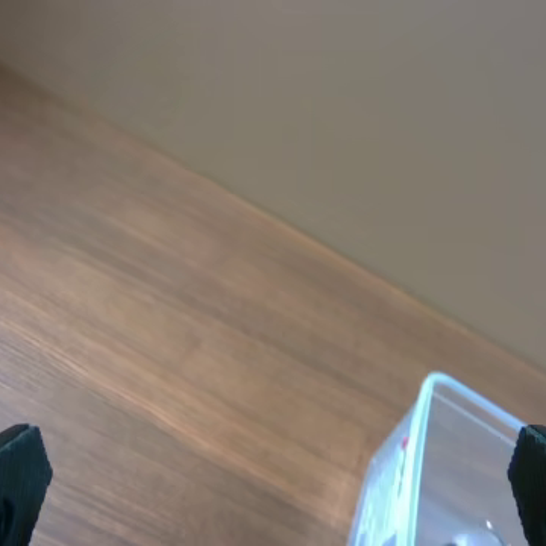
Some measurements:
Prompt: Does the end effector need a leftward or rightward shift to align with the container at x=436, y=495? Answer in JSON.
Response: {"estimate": "right"}

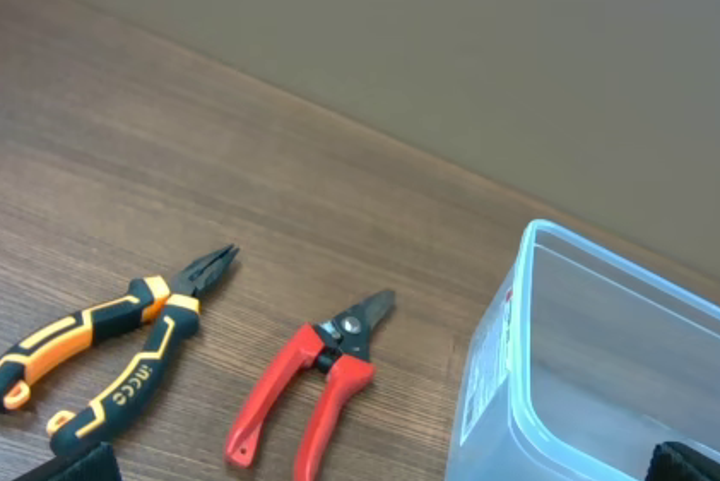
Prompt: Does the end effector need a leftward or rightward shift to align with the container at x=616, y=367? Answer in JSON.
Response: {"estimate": "right"}

